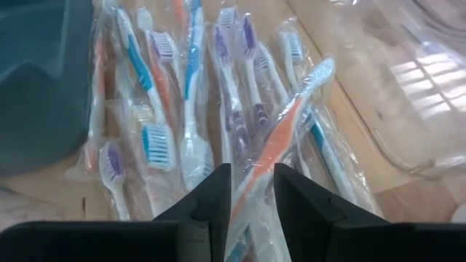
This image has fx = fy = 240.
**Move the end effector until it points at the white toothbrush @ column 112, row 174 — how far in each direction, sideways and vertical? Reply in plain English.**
Needs 9.2 centimeters left and 2.4 centimeters down to point at the white toothbrush @ column 112, row 174.

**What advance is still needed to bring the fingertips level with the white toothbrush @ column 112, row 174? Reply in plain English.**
Approx. 4.1 centimeters.

